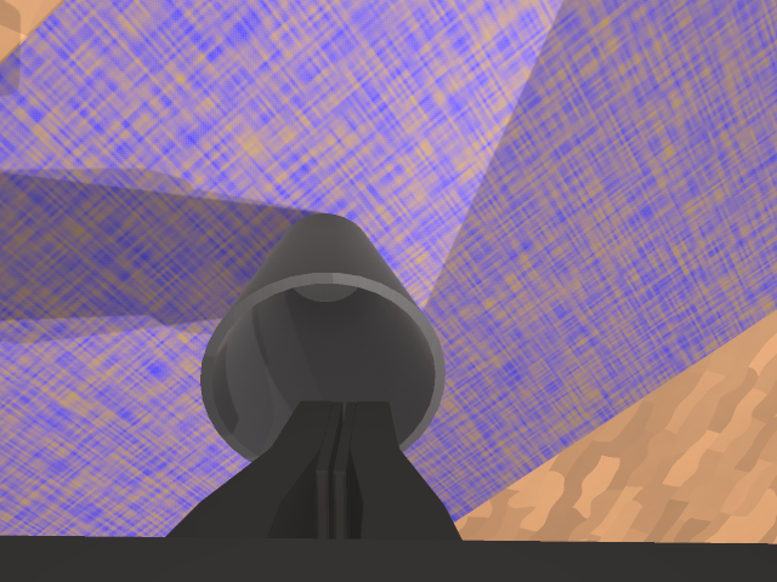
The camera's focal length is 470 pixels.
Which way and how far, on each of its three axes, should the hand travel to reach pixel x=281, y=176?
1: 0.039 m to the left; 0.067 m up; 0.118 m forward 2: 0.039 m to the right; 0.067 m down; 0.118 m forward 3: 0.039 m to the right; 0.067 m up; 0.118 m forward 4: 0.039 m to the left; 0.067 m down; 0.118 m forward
1
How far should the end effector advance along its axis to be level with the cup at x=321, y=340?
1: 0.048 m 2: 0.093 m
2
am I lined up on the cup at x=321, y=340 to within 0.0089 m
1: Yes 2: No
2
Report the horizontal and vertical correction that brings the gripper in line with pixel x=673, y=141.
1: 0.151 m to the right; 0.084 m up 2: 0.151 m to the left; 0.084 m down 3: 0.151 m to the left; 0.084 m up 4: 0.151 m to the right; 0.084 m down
1
